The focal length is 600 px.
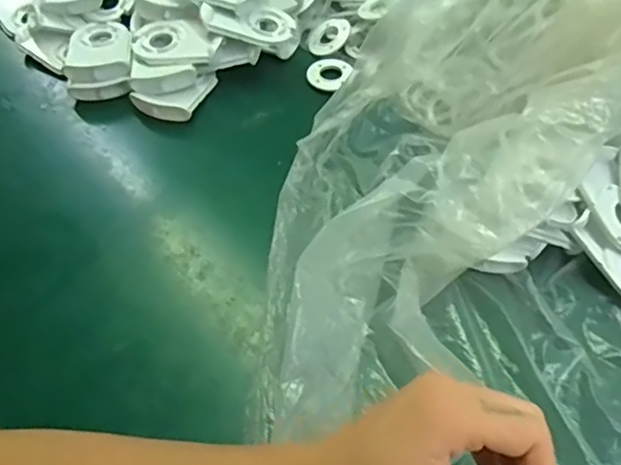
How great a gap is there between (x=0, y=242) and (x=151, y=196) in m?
0.116

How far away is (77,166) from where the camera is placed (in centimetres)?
49.2

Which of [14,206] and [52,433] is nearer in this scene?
[52,433]

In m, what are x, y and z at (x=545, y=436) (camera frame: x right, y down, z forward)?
(0.101, 0.088, 0.258)

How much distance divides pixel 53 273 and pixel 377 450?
0.283 m

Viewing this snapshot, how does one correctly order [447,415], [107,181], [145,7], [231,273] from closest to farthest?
[447,415], [231,273], [107,181], [145,7]

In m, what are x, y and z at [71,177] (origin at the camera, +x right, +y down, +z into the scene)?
(-0.195, -0.045, 0.484)

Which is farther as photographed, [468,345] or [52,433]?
[468,345]

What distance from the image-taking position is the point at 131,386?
385mm

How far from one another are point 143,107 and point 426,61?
250 mm

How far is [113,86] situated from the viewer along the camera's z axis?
21.32 inches

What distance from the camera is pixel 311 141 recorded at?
48.6 centimetres

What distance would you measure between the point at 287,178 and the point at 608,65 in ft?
0.804

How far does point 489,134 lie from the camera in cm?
41.1

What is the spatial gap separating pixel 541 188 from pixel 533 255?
0.189 feet

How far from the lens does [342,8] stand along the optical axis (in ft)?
2.019

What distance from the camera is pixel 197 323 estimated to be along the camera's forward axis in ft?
1.335

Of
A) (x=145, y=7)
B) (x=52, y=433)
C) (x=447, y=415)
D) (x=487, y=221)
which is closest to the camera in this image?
(x=447, y=415)

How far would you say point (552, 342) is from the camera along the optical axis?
0.394m

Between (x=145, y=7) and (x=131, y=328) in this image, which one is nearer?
(x=131, y=328)

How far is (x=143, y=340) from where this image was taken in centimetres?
40.2

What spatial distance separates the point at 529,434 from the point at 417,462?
0.050 meters

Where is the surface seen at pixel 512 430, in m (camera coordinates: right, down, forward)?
(0.087, 0.085, 0.256)
